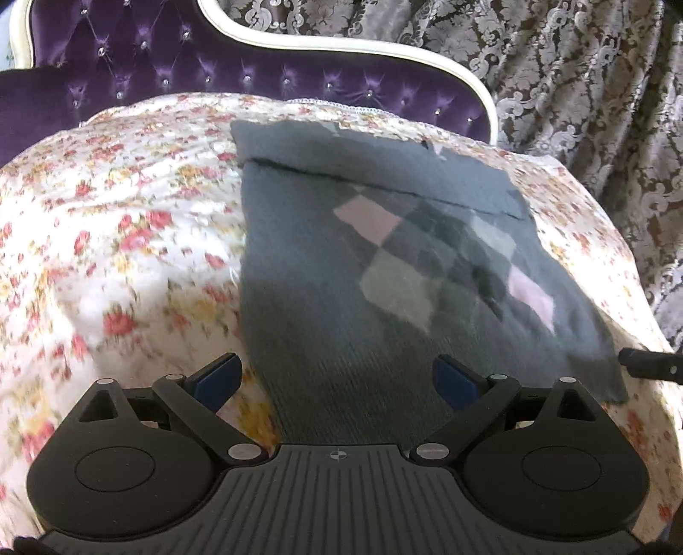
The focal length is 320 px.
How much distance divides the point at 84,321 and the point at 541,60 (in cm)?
99.4

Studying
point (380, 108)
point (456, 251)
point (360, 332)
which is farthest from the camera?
point (380, 108)

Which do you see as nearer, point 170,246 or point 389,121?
point 170,246

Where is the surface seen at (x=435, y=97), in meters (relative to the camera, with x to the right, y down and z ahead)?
(0.235, -0.449, 0.638)

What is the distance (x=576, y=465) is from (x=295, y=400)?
0.12 metres

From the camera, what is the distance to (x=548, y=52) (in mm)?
517

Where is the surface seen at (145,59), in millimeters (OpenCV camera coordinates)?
(-400, -473, 445)

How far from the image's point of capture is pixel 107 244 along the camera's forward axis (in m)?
0.19

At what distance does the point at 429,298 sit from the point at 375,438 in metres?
0.10

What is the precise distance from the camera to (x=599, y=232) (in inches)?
18.58

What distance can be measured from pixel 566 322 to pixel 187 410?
0.887 ft

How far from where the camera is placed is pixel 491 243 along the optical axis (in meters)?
0.28

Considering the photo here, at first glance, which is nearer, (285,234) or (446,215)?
(285,234)

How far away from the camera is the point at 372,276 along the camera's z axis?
0.21 m

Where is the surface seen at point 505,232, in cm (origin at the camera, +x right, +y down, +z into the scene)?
(18.7, -5.8, 31.5)

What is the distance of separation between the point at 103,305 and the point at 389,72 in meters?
0.71

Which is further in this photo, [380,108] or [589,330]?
[380,108]

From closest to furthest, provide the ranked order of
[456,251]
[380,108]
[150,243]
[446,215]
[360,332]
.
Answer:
[360,332]
[150,243]
[456,251]
[446,215]
[380,108]

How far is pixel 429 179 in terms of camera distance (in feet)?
1.21

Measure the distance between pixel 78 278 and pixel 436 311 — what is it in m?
0.24

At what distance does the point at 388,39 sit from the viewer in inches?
22.42

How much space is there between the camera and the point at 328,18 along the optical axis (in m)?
0.53

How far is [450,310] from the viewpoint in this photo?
0.19 metres
